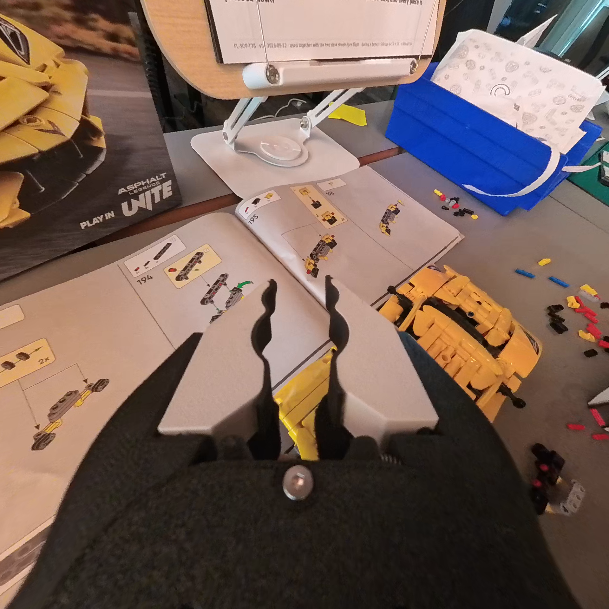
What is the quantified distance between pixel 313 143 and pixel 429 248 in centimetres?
26.1

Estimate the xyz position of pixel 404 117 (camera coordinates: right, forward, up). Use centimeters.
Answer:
(17.5, 44.9, 32.8)

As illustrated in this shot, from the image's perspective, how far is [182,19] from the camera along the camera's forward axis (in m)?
0.176

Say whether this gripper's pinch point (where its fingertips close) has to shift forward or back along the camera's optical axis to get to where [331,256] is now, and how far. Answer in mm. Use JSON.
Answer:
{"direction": "forward", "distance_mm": 131}

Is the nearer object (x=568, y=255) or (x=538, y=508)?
(x=538, y=508)

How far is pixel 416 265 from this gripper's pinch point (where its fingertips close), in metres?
0.211

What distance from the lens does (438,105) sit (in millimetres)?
399

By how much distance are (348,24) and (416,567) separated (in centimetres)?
36.5

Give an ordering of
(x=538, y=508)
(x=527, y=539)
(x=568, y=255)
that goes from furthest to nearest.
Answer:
(x=568, y=255), (x=538, y=508), (x=527, y=539)

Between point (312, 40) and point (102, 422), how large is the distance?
35.0 centimetres

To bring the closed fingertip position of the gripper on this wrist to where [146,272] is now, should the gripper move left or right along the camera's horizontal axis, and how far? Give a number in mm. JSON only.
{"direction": "left", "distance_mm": 147}

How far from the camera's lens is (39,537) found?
0.140 m

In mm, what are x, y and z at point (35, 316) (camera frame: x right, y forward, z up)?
(-213, 202, -9)

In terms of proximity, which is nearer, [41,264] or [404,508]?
[404,508]

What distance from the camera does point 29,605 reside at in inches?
1.54

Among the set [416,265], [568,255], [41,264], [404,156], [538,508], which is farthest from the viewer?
[404,156]

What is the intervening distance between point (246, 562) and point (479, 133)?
525 millimetres

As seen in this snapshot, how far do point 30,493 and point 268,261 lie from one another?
22.5cm

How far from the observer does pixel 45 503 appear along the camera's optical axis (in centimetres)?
14.8

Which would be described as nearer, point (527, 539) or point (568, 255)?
point (527, 539)

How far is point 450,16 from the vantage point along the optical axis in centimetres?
97.2

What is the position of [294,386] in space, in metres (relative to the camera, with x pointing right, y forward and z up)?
(-0.007, 0.172, -0.055)

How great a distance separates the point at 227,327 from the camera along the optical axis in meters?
0.096

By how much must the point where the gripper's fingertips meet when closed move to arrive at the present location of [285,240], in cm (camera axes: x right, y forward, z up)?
(-2.1, 12.1, 5.4)

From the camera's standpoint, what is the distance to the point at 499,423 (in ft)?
0.751

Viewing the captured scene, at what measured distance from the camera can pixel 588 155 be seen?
2.154 feet

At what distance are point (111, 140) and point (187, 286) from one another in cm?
13.2
